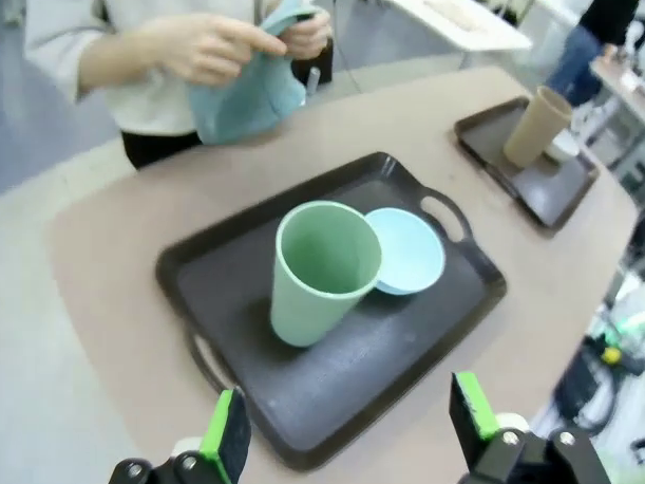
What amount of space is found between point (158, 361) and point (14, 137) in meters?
1.561

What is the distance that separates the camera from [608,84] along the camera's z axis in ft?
4.977

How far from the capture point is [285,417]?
1.196 feet

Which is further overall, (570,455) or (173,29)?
(173,29)

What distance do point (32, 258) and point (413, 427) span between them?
1.456m

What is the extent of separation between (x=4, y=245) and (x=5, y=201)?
0.230m

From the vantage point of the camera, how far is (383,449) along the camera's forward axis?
37.0 centimetres

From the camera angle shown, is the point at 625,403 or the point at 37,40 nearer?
the point at 37,40

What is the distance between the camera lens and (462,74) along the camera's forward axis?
86.2 cm

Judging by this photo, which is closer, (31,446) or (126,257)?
(126,257)

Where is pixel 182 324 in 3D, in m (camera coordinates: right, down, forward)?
(-0.155, 0.089, 0.392)

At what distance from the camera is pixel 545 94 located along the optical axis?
0.595m

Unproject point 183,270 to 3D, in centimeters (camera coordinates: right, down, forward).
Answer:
(-16.3, 3.1, 42.4)

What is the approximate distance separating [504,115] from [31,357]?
159.4cm

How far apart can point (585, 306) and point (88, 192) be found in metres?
1.688

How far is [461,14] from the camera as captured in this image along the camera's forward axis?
47.82 inches

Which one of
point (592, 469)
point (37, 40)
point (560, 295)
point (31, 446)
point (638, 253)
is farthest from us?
point (638, 253)

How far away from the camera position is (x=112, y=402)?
0.331 meters

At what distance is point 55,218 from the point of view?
0.413 metres

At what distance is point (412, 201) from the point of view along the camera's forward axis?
0.567 m

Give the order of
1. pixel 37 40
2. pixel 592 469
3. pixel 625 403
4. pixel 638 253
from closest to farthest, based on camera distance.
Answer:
pixel 592 469, pixel 37 40, pixel 625 403, pixel 638 253

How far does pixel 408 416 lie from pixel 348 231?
22.9cm

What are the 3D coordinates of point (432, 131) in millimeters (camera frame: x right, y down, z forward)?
(205, -210, 680)
